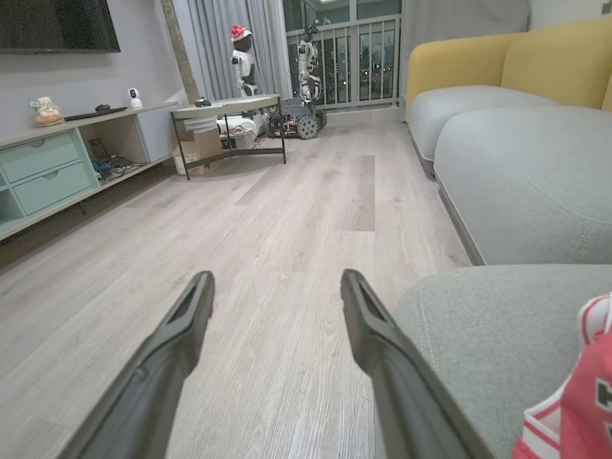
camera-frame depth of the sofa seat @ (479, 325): 33 centimetres
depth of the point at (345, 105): 370 centimetres
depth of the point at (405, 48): 315 centimetres
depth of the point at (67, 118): 177 centimetres
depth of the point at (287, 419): 61 centimetres
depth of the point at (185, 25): 280 centimetres
